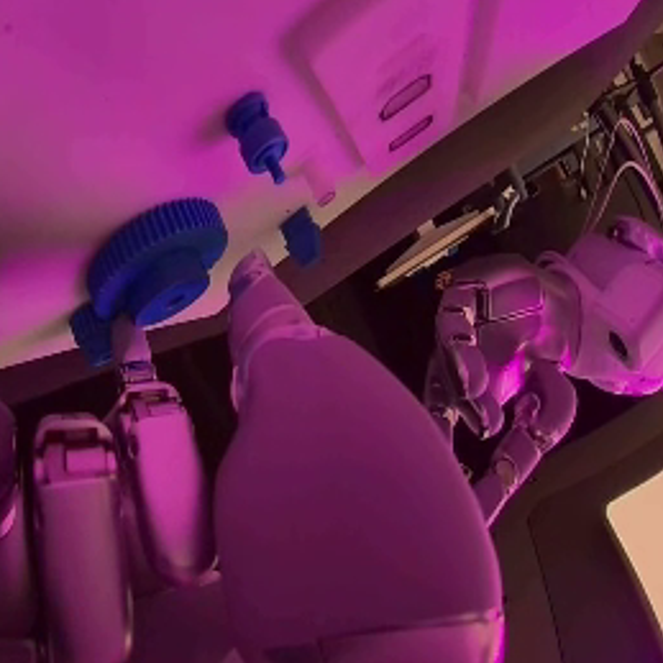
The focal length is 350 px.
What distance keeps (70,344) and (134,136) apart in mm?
117

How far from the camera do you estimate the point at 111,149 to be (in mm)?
69

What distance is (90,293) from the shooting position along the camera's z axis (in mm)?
102

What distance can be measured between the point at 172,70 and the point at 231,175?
0.177 ft

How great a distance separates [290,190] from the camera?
0.525 feet

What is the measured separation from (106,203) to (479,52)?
0.147 meters

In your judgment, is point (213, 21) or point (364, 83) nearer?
point (213, 21)

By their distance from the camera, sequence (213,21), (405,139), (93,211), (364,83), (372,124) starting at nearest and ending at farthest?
(213,21), (93,211), (364,83), (372,124), (405,139)

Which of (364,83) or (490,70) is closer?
(364,83)

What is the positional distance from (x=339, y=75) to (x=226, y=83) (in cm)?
3.2

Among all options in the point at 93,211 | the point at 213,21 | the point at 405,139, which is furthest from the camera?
the point at 405,139

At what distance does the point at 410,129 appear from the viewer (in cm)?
15.6

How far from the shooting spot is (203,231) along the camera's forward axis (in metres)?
0.114

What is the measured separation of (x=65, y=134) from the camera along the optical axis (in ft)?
0.179

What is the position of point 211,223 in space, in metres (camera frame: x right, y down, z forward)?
(-0.041, -0.031, 0.115)

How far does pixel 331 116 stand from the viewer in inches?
4.83

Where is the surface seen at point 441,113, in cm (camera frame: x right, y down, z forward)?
(5.7, -8.3, 15.9)

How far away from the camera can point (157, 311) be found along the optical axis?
0.396 feet

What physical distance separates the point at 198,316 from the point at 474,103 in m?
0.223

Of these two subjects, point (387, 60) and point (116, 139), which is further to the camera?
point (387, 60)

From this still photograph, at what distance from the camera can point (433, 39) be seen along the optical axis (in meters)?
0.100

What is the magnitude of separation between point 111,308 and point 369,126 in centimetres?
11.5

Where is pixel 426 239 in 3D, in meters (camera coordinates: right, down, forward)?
(0.427, -0.325, 1.540)
